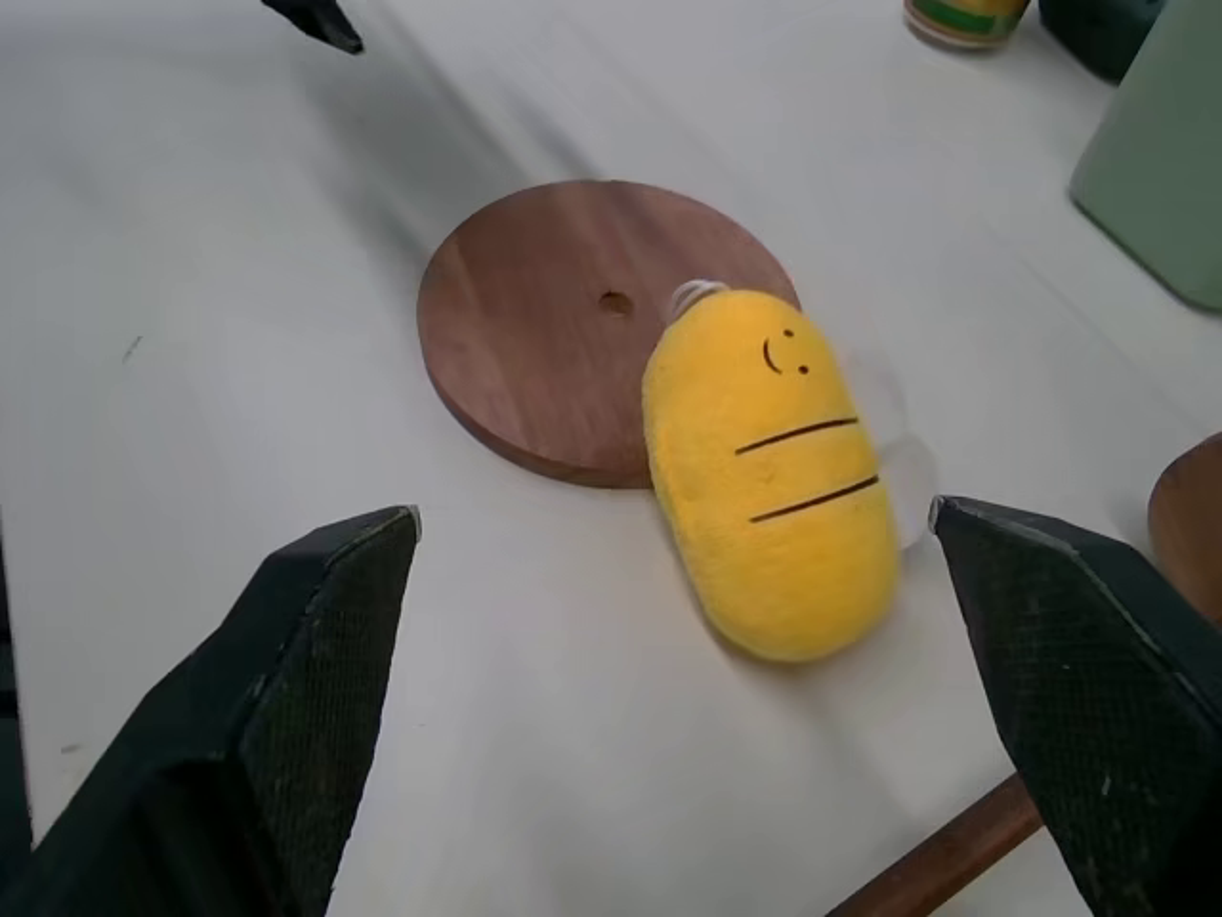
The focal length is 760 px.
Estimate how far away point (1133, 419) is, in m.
0.30
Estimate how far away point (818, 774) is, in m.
0.21
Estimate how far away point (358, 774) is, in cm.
8.0
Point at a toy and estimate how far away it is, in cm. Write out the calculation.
Location: (770, 488)
Edge pixels: (664, 507), (864, 426)
Size in pixels = sqrt((864 - 664)^2 + (507 - 426)^2) = 216 px
Real size ≈ 6.3 cm
Distance from the camera = focal length * real size / size in pixels = 760 * 6.3 / 216 = 22.2 cm
